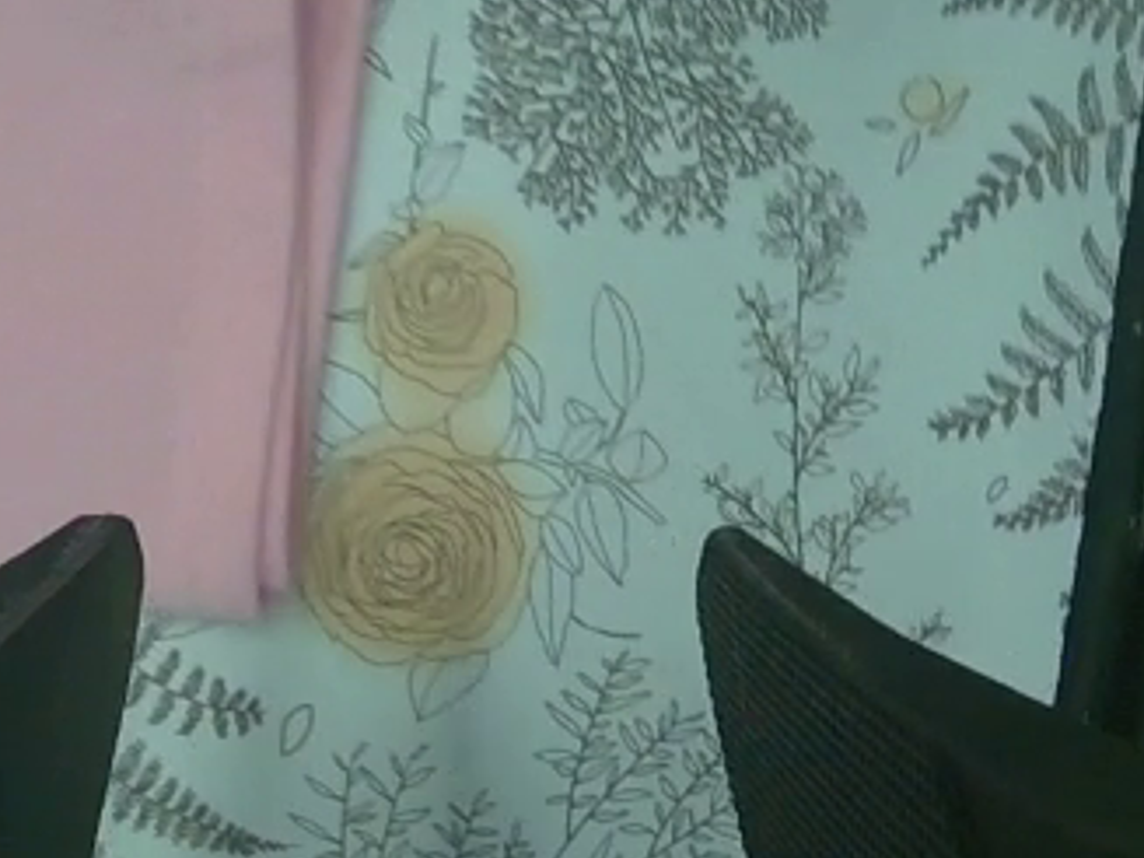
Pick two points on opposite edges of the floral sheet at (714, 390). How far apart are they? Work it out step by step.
Actual size: about 13.0 cm
Edges: (339, 310), (1081, 470)
Apparent size = sqrt((1081 - 339)^2 + (470 - 310)^2) = 759 px
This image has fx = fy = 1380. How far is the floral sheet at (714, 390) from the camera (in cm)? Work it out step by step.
Distance from the camera = focal length * actual size / apparent size = 1380 * 13.0 / 759 = 23.6 cm
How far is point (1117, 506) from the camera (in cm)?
23.5
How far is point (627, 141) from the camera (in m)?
0.233
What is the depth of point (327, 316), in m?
0.232
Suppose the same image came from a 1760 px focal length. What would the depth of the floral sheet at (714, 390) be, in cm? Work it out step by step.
Distance from the camera = focal length * actual size / apparent size = 1760 * 13.0 / 759 = 30.1 cm
